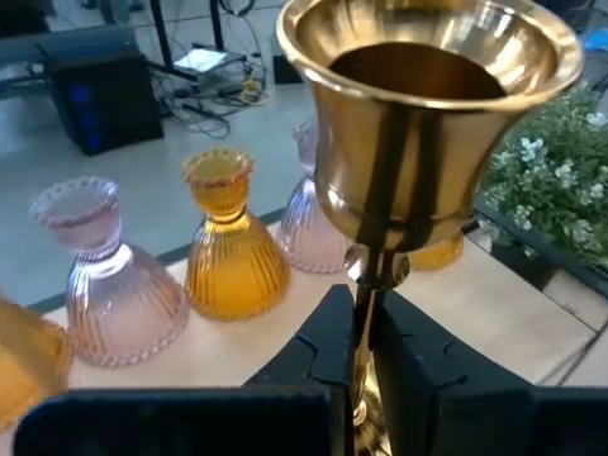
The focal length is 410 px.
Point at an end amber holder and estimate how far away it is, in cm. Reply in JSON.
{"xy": [238, 271], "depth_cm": 24.2}
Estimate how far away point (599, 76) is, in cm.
285.9
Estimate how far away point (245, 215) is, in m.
0.241
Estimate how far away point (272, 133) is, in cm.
249.9
